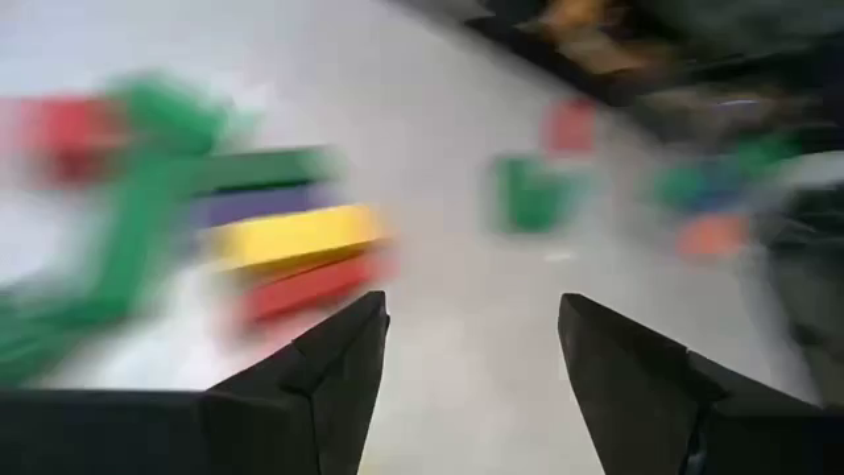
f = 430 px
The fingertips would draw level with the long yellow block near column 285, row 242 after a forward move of 102 millimetres.
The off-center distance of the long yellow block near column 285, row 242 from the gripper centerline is 80 millimetres left.
